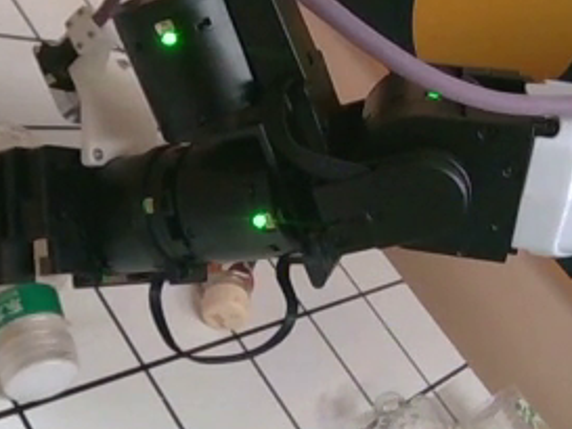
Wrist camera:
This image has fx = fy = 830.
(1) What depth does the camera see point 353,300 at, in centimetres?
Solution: That's 74.3 centimetres.
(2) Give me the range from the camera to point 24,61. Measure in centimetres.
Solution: Maybe 63.5 centimetres.
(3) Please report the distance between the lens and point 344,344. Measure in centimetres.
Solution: Close to 68.3 centimetres.
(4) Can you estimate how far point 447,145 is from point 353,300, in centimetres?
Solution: Looks like 44.9 centimetres.
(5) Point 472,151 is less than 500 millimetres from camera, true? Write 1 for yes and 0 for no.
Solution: 1
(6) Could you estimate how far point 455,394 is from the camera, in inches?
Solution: Roughly 29.7 inches.
